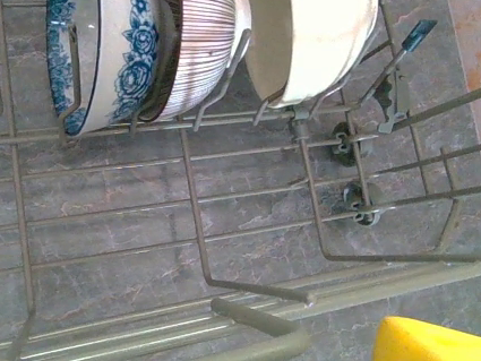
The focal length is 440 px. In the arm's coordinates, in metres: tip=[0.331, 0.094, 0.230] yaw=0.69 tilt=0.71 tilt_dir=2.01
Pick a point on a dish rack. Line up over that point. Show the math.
Dish rack: pixel (256, 317)
Where the gripper would land: (114, 293)
Gap right in the image ~ 0.033 m
Gap up in the image ~ 0.000 m
Image right, in the arm's axes = (cos(yaw), sin(yaw)) = (cos(0.69), sin(0.69)) = (0.771, 0.637)
Image up, in the arm's axes = (-sin(yaw), cos(yaw)) = (-0.637, 0.771)
Move = gap right * image right + gap up * image up = 0.033 * (0.771, 0.637) + 0.000 * (-0.637, 0.771) = (0.025, 0.021) m
Target = tip + move = (0.331, 0.094) + (0.025, 0.021) = (0.356, 0.115) m
Distance to move = sqrt(0.025**2 + 0.021**2) = 0.033 m
Lined up before moving (within 0.02 m)? 0.033 >= 0.02, so no
